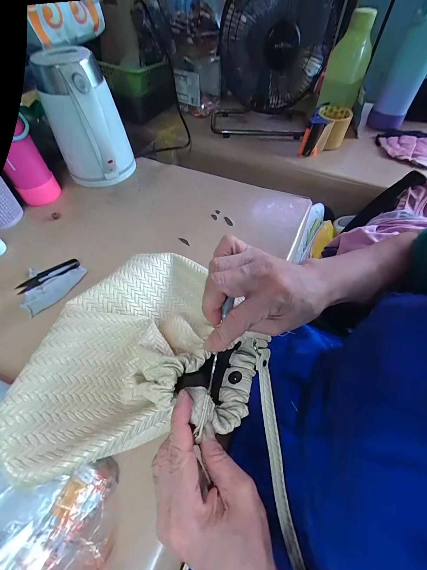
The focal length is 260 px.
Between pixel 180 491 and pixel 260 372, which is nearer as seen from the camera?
pixel 180 491

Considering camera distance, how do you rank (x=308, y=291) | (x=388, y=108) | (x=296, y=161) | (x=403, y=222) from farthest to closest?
(x=388, y=108)
(x=296, y=161)
(x=403, y=222)
(x=308, y=291)

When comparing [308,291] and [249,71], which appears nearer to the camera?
[308,291]

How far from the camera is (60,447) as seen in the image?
0.227 metres

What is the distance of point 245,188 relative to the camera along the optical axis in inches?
22.58

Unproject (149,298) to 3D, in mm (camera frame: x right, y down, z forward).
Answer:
(-89, 19, 355)

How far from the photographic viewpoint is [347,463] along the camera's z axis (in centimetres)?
18.8

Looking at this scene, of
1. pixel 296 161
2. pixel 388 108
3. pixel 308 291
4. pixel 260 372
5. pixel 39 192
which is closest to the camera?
pixel 308 291

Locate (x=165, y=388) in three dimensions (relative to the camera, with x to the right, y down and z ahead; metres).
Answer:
(-0.040, 0.086, 0.217)

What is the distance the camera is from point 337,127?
66.1cm

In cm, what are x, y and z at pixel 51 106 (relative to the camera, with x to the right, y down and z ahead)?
(-30.5, -33.5, 48.5)

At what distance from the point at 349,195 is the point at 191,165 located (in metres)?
0.463

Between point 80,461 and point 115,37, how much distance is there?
3.350ft

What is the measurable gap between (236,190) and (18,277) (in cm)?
44.7

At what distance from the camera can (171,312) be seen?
14.36 inches

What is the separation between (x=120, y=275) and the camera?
344 mm

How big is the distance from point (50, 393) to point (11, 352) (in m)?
0.191

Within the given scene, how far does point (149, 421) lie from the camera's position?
234mm

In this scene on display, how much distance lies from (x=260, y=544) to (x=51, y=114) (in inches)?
27.29

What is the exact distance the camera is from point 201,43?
27.33 inches

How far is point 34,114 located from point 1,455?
2.300 feet

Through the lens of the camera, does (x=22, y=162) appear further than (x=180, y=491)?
Yes

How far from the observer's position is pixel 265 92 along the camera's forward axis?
31.36 inches
